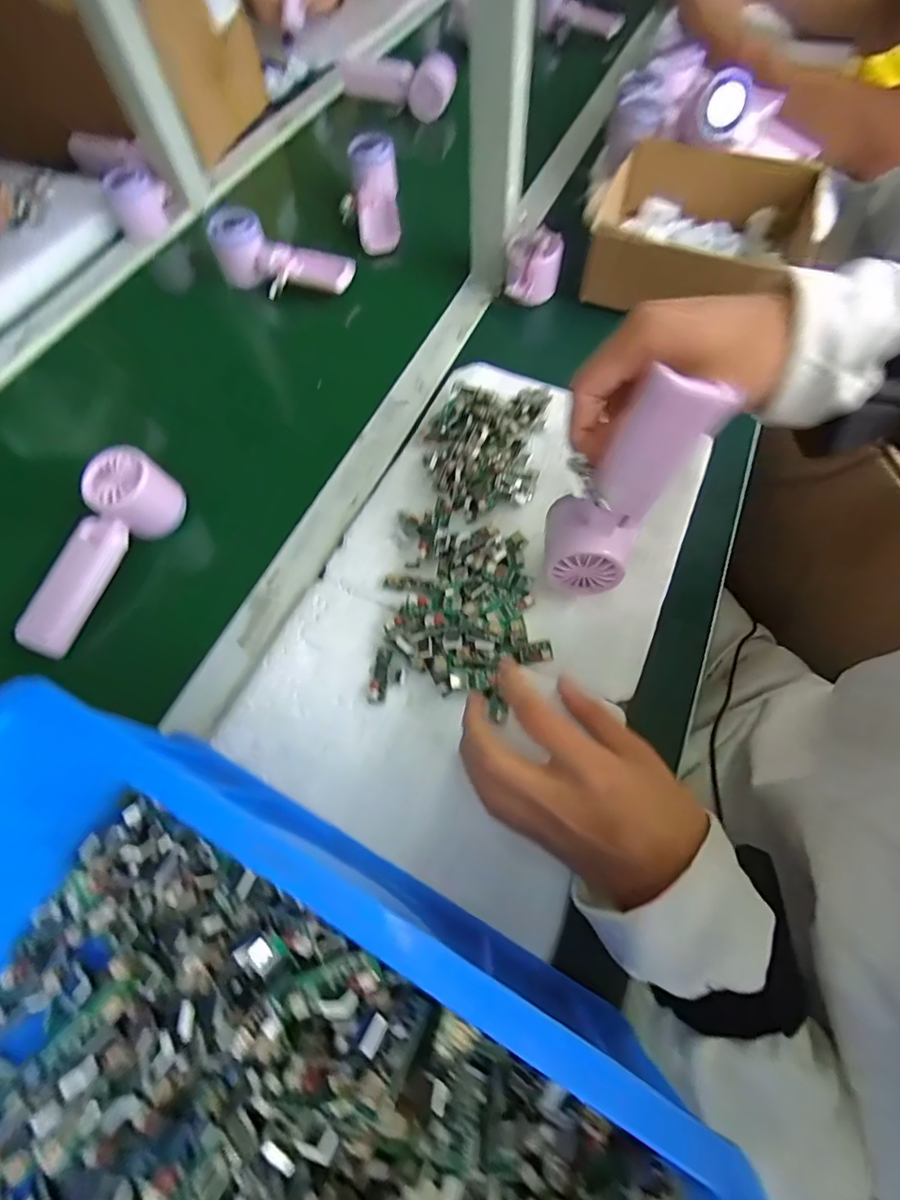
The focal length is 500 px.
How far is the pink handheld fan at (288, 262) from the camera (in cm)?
56.1
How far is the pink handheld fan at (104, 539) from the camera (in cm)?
39.5
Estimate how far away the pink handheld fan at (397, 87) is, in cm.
74.8
